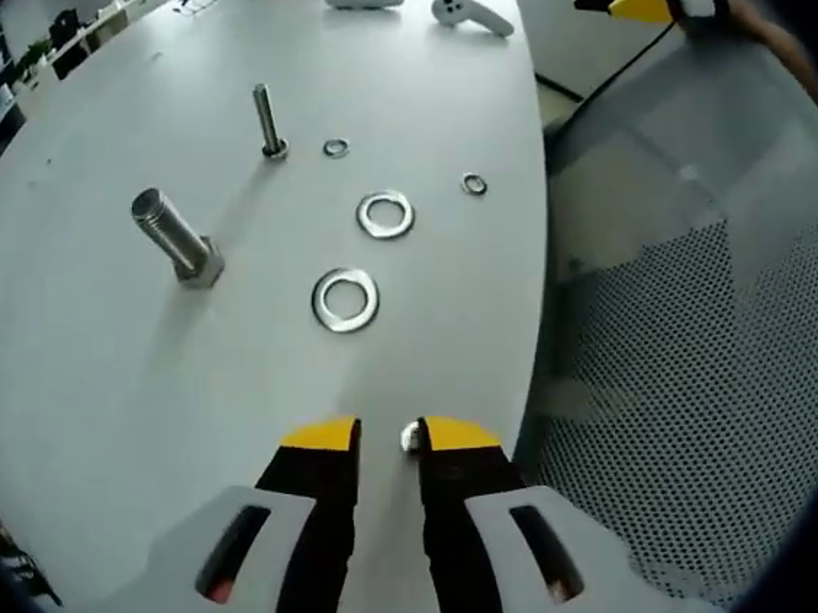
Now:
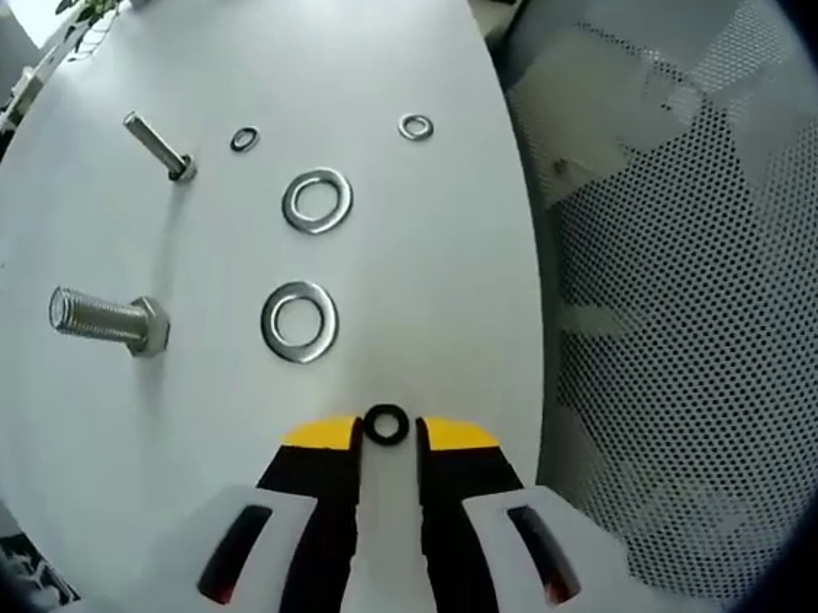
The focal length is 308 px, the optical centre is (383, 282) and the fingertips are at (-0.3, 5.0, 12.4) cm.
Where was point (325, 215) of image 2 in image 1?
[388, 227]
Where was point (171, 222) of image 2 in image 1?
[251, 188]
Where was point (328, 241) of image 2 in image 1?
[385, 248]
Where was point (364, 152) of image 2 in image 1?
[430, 190]
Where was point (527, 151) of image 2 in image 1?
[553, 233]
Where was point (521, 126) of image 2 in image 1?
[554, 212]
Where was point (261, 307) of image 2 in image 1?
[316, 280]
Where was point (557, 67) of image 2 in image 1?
[596, 168]
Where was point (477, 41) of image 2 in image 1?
[537, 127]
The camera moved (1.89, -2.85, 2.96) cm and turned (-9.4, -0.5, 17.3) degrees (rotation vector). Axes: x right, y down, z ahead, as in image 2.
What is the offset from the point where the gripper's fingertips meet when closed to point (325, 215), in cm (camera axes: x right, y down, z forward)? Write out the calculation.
Same point in image 1: (388, 227)
Lens distortion: small
Corrected for the turn = (388, 227) rotated by (9.4, 0.5, -17.3) degrees = (366, 174)
Shift in x = 366 - 325 = 41 px
Pixels from centre = 366 - 383 = -17 px
Depth = (focal length * move right - pixels from centre * move ahead) / shift = (308 * 1.89 - (-17) * 2.96) / 41 = (582.12 - (-50.32)) / 41 = 632.44 / 41 = 15.4 cm
Right of the camera ≈ -3.0 cm
Down from the camera ≈ -3.5 cm
Offset = (right, down, depth) - fingertips = (-3.0, -3.5, 15.4) - (-0.3, 5.0, 12.4) = (-2.7, -8.5, 3.0) cm
Would closing now pinch that exact spot? no
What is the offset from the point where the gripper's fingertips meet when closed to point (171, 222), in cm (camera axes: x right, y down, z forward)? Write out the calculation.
Same point in image 1: (251, 188)
Lens distortion: too large to triangulate
Depth ≈ 14.8 cm
Right of the camera ≈ -12.5 cm
Down from the camera ≈ -3.6 cm
Offset = (right, down, depth) - fingertips = (-12.5, -3.6, 14.8) - (-0.3, 5.0, 12.4) = (-12.2, -8.6, 2.4) cm
Would closing now pinch that exact spot? no
